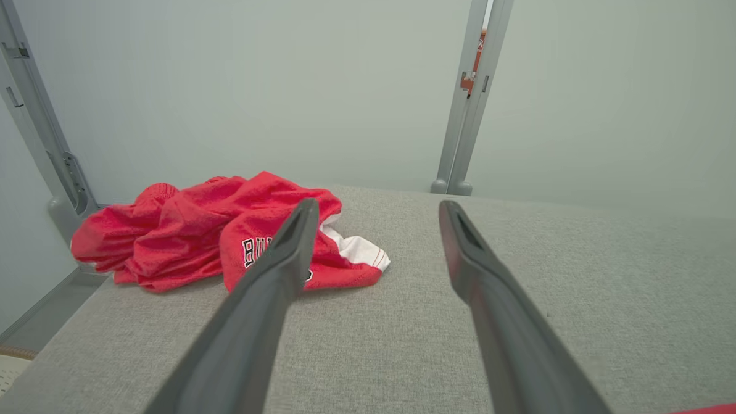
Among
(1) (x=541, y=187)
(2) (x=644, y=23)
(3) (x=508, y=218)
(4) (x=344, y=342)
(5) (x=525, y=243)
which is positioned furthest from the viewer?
(1) (x=541, y=187)

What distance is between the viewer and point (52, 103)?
0.70 meters

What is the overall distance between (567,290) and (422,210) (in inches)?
7.51

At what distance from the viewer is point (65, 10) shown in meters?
0.59

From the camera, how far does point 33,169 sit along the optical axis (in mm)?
532

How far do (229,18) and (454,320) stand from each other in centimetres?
69.2

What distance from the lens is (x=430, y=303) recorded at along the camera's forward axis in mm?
285

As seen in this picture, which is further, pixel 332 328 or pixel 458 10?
pixel 458 10

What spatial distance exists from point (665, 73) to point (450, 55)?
18.38 inches

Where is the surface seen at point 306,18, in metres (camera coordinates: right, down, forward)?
(-0.124, -0.383, 0.590)

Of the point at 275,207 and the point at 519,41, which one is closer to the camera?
the point at 275,207

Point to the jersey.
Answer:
[221, 233]

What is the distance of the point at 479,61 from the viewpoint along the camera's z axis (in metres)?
0.62

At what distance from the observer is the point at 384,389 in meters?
0.22

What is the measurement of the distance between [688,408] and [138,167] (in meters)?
1.07

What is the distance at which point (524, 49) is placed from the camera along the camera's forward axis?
1.966ft

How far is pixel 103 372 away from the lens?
22.6 cm

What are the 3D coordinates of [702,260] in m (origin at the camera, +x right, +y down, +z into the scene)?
(0.429, 0.069, 0.367)
